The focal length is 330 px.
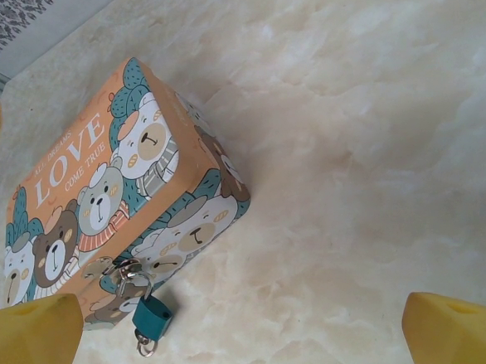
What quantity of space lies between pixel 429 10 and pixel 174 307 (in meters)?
0.25

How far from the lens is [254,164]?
231 millimetres

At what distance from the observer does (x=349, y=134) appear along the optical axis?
0.647 ft

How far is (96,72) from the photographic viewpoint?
44.4 centimetres

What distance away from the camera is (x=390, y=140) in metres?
0.18

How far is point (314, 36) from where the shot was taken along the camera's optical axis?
0.786 feet

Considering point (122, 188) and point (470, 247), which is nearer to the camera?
point (470, 247)

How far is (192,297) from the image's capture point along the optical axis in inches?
8.75

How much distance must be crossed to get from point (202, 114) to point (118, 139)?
9.0cm

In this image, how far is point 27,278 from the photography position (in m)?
0.21

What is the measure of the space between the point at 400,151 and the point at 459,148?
1.06 inches

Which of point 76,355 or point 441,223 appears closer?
point 441,223

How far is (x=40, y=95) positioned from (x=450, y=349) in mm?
641

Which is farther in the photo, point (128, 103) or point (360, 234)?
point (128, 103)

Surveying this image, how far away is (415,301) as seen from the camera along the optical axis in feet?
0.29

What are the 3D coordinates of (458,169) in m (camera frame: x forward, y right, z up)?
(0.158, 0.104, 0.006)

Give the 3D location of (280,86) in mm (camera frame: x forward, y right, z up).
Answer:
(242, 28, 70)
